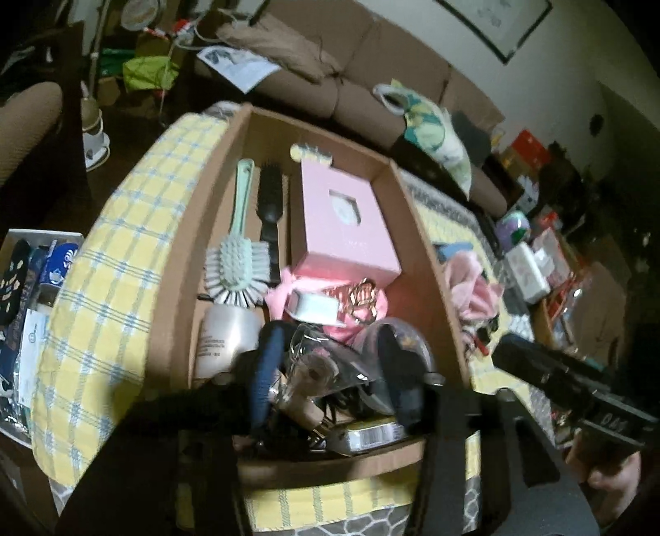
How far into the scene is the black hairbrush at [270, 198], counting from the camera? Answer in a sentence.

The black hairbrush at [270, 198] has a depth from the camera of 30 centimetres.

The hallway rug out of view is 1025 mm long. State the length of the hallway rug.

The hallway rug is 1025 mm long.

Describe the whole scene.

A cluttered living room is seen from above a table covered with a yellow plaid cloth. An open box on it holds brushes, a pink box and other small items, with dark gripper jaws in the foreground. A brown sofa with a pillow on it stands against the wall behind, and more belongings are piled on the right.

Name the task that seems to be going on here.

Sorting or packing household items

Determine whether the spot at pixel [189, 256] is positioned farther from the camera than the mint brush at [237, 256]. Answer yes or no.

No.

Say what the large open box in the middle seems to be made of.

It seems to be made of brown cardboard.

Judge whether the spot at pixel [117, 231] lies more than 10 centimetres away from the camera. Answer yes or no.

Yes.

